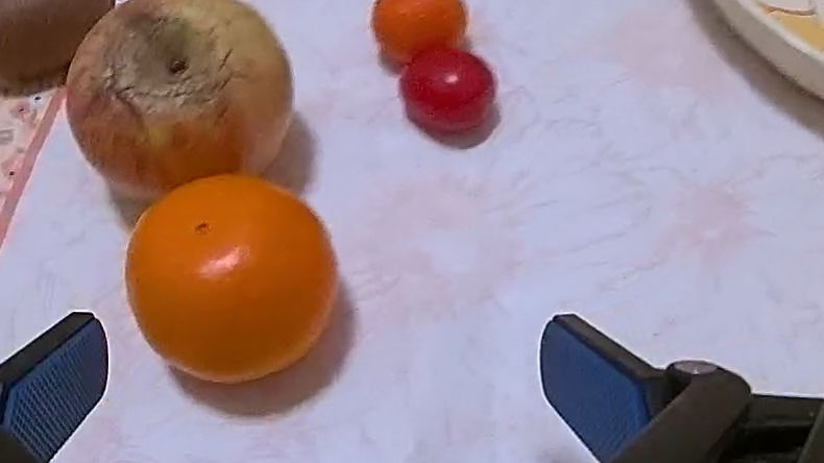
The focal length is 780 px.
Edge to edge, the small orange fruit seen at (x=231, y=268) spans 5.5 centimetres.
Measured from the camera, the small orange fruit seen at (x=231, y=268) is 19.3 centimetres away.
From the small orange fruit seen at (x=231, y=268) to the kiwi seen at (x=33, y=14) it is 15.8 centimetres.
